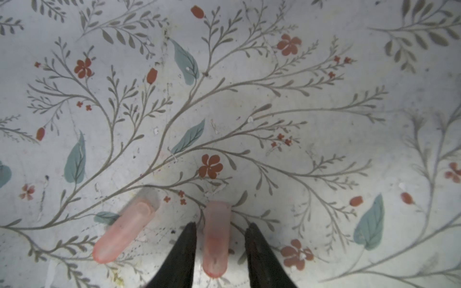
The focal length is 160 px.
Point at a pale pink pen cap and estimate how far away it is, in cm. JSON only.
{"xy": [216, 231], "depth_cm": 10.0}
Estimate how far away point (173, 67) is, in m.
0.107
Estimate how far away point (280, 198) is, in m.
0.103
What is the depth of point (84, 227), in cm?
10.7
